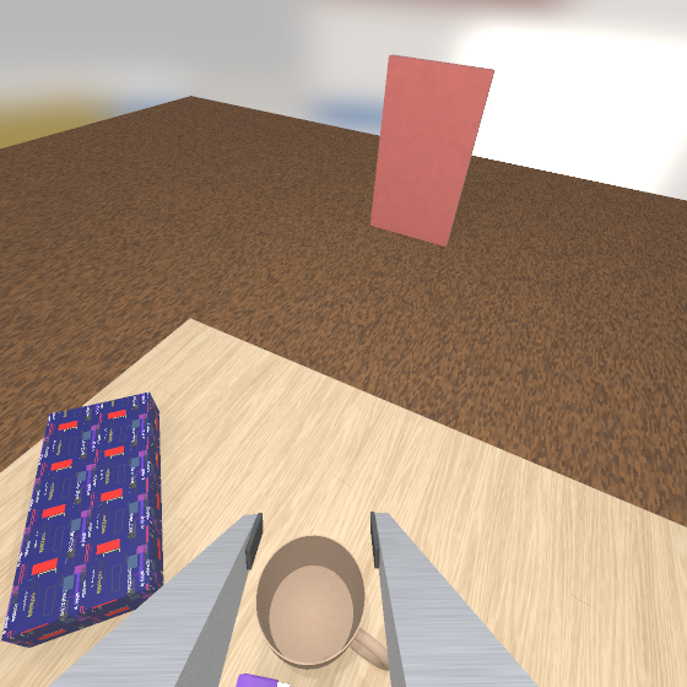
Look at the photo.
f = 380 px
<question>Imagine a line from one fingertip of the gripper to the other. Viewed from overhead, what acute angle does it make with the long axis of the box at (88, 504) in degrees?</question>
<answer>71</answer>
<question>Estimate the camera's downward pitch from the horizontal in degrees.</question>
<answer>45</answer>
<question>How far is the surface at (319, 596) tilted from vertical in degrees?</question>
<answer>90</answer>
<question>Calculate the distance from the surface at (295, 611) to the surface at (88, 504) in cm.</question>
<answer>25.4</answer>
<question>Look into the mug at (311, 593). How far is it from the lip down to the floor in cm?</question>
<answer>8.2</answer>
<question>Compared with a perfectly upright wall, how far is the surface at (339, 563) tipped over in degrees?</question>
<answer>4</answer>
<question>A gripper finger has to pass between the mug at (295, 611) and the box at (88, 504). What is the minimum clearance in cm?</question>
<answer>10.9</answer>
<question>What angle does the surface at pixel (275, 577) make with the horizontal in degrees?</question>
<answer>85</answer>
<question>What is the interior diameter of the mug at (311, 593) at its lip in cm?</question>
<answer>9.6</answer>
